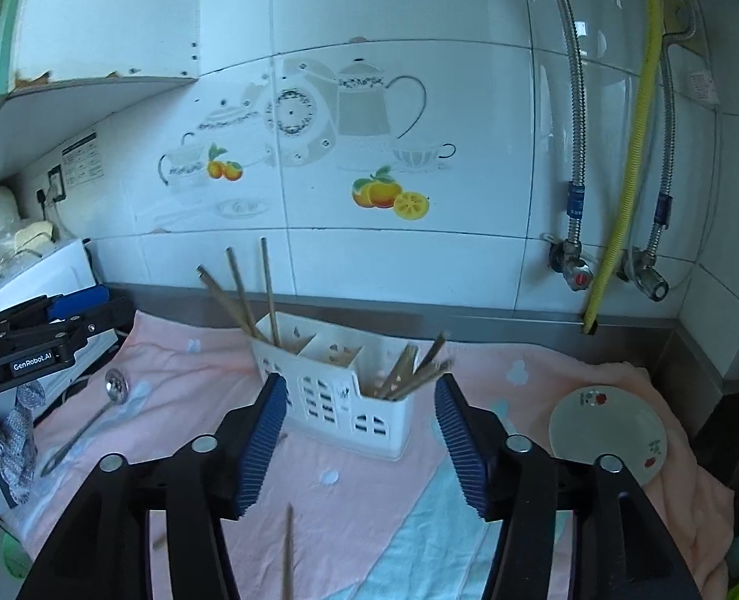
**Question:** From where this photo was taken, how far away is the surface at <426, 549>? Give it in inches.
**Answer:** Roughly 10.5in.

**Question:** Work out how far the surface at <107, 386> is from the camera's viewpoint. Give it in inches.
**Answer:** I'd estimate 17.0in.

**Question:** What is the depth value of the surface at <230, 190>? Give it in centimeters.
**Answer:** Its depth is about 44.5cm.

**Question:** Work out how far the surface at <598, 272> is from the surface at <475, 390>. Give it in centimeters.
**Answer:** Roughly 25.0cm.

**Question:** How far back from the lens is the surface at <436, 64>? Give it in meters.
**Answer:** That's 0.316m.

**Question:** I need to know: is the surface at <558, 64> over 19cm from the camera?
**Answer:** yes

